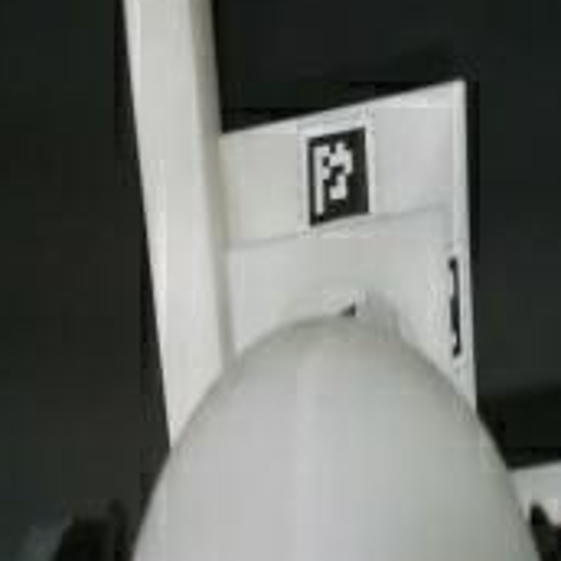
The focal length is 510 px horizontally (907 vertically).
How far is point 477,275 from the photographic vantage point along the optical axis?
18.9cm

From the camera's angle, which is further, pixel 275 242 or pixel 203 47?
pixel 203 47

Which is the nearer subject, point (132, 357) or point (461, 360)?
point (461, 360)

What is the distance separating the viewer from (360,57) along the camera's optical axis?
0.18 m

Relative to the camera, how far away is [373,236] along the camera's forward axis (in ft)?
0.42

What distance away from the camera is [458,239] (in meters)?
0.18

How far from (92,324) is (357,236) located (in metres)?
0.12

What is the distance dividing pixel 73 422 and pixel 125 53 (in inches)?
3.40

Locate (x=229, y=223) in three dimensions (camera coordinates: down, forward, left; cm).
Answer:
(-1.2, 18.7, 1.8)

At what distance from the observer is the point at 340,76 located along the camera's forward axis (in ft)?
0.61

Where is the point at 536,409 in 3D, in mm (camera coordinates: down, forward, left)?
(28, 193, -97)

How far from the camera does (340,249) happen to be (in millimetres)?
131

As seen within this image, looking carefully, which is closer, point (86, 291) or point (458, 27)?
point (458, 27)

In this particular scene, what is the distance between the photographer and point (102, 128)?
0.20m

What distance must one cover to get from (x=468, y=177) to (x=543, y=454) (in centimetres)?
6.8

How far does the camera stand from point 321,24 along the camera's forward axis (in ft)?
0.61

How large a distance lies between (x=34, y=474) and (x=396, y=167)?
0.533 ft

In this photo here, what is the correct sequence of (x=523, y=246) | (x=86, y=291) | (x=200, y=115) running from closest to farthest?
(x=200, y=115), (x=523, y=246), (x=86, y=291)

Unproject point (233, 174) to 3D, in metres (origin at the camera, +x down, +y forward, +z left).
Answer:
(-0.021, 0.186, 0.017)

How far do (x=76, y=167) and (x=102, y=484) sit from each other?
73 mm

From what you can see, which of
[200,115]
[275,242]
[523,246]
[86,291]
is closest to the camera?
[275,242]

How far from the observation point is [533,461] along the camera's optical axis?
0.20 m
